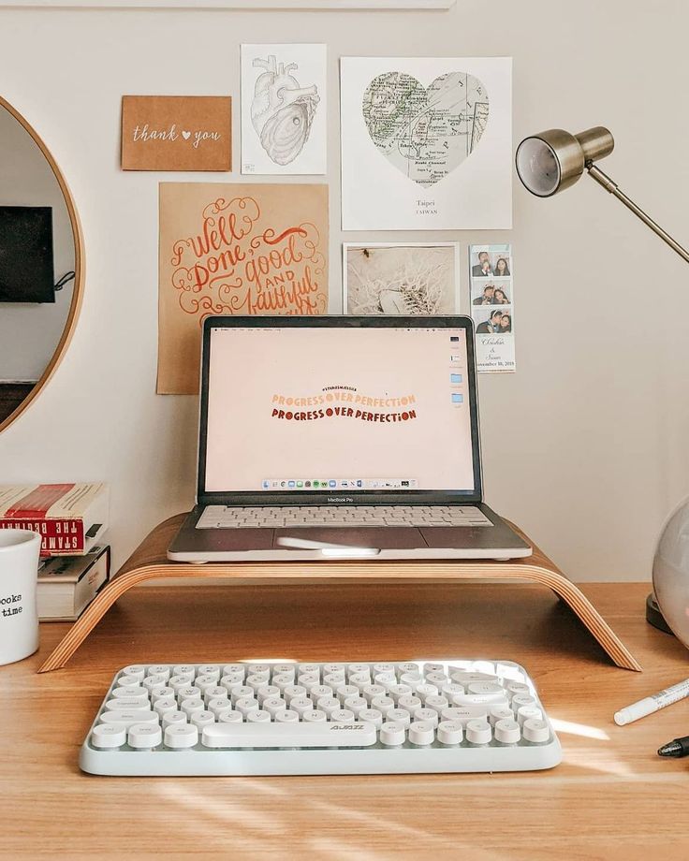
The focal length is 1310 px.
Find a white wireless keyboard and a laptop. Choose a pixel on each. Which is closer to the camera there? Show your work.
White wireless keyboard: at (319, 720), depth ≈ 100.9 cm
Laptop: at (339, 443), depth ≈ 133.8 cm
Depths: 100.9 < 133.8
Closer to the camera: white wireless keyboard
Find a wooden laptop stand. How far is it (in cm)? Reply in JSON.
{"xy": [324, 576], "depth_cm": 113.8}
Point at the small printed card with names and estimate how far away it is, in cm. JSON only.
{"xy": [492, 305], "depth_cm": 140.5}
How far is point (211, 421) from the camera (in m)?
1.331
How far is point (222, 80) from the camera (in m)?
1.379
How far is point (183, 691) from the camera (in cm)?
105.0
